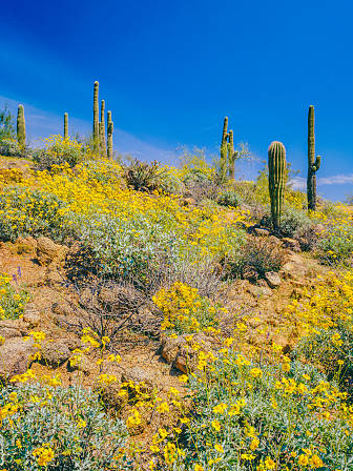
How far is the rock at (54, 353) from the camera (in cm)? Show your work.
Edges: (40, 353), (71, 353)
Physical size: about 31.1 cm
Apparent size = 71 - 40 = 31 px
Focal length: about 330 px
Distance = focal length * physical size / apparent size = 330 * 31.1 / 31 = 331.1 cm
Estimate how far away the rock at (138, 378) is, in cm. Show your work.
Edges: (122, 371), (155, 386)
Physical size: about 32.0 cm
Apparent size = sqrt((155 - 122)^2 + (386 - 371)^2) = 36 px
Distance = focal length * physical size / apparent size = 330 * 32.0 / 36 = 293.3 cm
